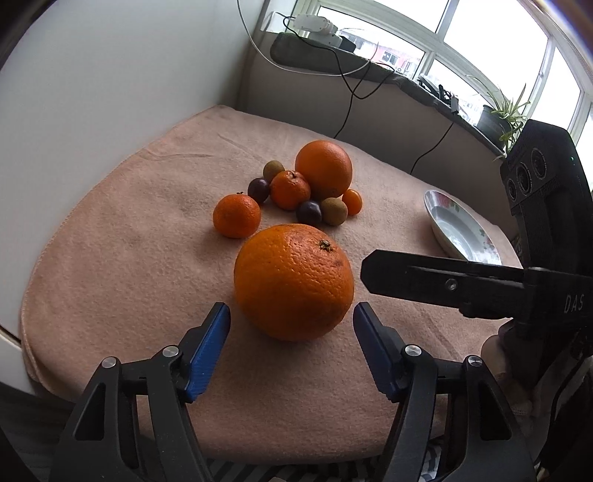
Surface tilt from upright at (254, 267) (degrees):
43
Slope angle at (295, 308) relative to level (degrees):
55
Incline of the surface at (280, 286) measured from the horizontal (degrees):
42
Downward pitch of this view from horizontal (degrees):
44
